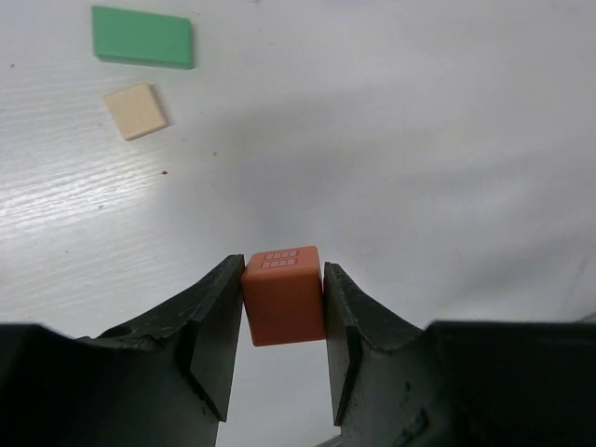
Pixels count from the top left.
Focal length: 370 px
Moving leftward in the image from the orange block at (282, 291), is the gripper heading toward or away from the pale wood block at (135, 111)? Toward.
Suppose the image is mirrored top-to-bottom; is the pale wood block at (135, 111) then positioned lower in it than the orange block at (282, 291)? Yes.
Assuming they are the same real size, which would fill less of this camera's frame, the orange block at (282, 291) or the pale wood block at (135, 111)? The pale wood block.
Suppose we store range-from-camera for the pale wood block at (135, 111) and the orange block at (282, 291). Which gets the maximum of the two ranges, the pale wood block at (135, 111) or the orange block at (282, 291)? The pale wood block.
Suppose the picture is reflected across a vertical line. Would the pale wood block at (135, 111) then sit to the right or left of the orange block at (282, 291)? Right.
